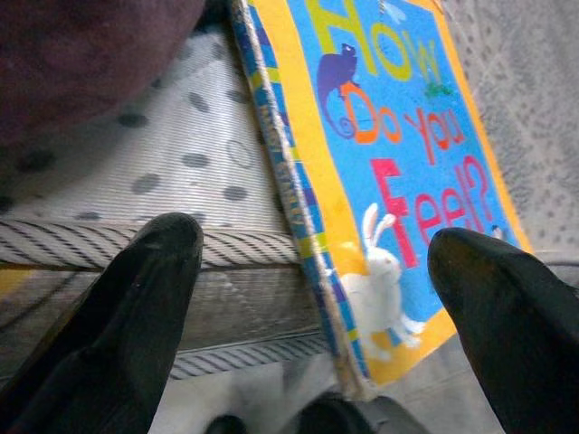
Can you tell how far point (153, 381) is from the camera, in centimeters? 7.3 centimeters from the camera.
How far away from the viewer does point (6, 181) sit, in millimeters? Point (6, 181) sits about 90 millimeters away.
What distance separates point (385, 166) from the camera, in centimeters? It's roughly 15.5 centimeters from the lens.
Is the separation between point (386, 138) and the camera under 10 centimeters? No
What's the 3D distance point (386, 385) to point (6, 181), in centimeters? About 12.3 centimeters, straight-line.
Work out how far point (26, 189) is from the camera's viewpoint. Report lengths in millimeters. 92 millimeters, roughly.
